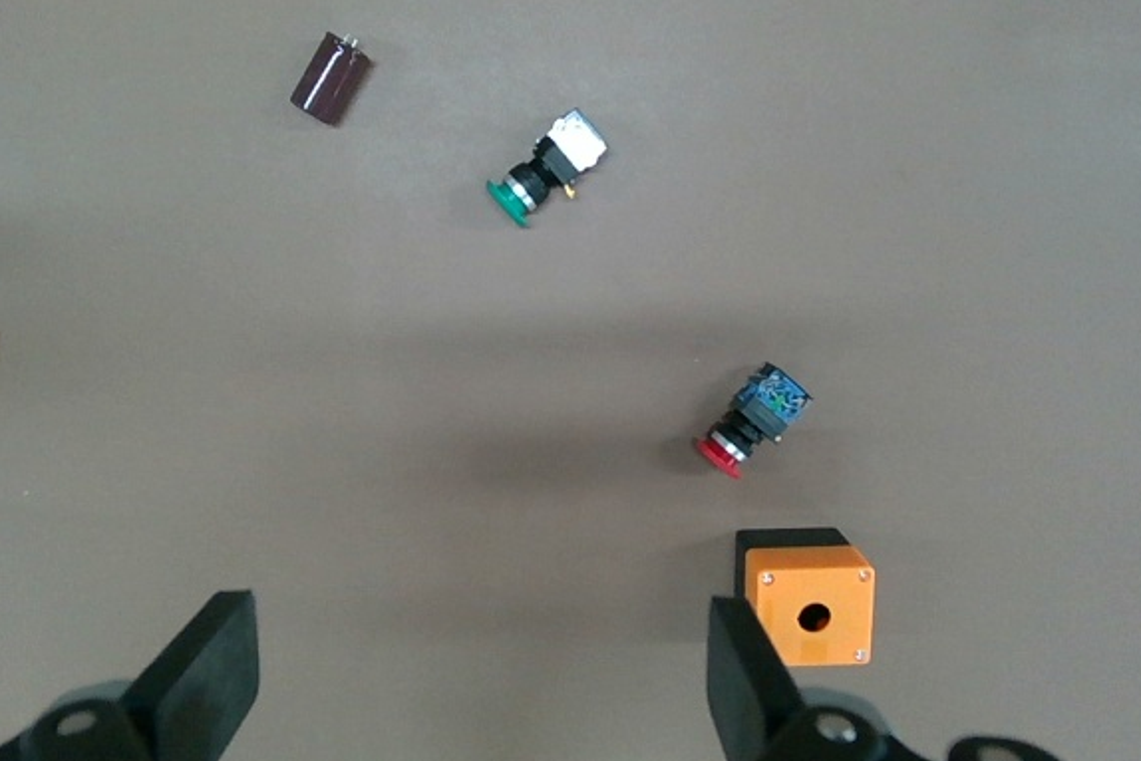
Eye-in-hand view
For this image, determine the depth of the dark red capacitor at pixel 338,66.
Answer: 48.7 cm
How long is the dark red capacitor at pixel 338,66 please?
Answer: 5.3 cm
